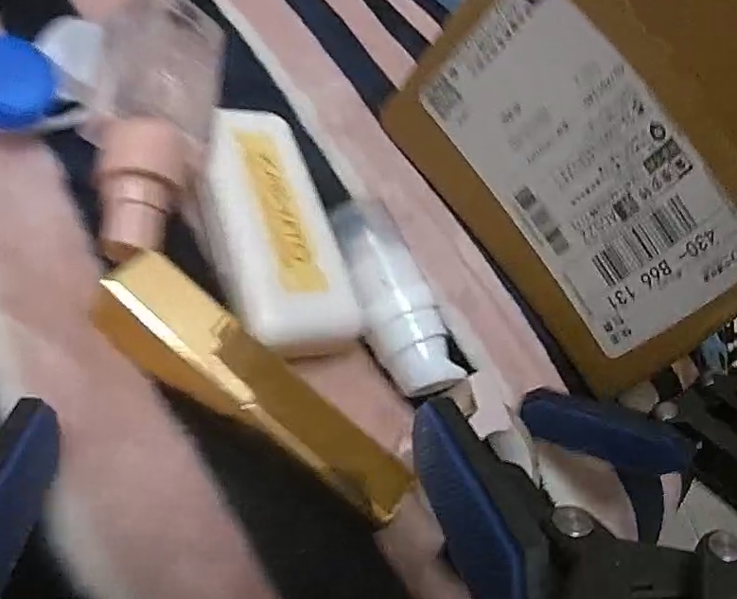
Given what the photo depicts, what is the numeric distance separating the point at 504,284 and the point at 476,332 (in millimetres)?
33

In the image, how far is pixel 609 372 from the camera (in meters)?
0.215

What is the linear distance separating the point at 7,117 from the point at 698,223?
8.50 inches

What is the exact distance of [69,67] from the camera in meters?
0.147

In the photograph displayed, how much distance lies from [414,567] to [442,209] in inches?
5.42

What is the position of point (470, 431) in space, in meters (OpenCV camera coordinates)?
(0.020, 0.025, 0.108)

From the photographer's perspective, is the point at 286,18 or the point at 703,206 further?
the point at 286,18

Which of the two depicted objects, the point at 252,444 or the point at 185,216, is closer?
the point at 252,444

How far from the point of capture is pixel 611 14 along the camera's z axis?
160 millimetres

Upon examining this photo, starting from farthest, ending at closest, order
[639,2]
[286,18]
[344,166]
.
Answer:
[286,18], [344,166], [639,2]

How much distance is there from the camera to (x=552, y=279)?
217mm

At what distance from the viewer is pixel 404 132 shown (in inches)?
9.12

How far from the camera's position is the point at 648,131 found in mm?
171

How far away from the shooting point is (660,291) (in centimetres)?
19.0

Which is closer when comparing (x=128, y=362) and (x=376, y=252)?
(x=128, y=362)

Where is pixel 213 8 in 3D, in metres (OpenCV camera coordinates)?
(-0.063, -0.127, 0.222)

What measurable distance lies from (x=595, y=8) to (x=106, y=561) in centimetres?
20.5

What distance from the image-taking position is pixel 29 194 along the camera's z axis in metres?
0.134

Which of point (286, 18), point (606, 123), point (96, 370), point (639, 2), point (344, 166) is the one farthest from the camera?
point (286, 18)

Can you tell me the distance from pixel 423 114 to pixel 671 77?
101 millimetres

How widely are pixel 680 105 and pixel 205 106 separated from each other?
0.497 feet

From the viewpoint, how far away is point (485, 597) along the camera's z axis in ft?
0.267

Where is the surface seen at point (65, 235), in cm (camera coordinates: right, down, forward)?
(-7.8, -1.6, 13.5)
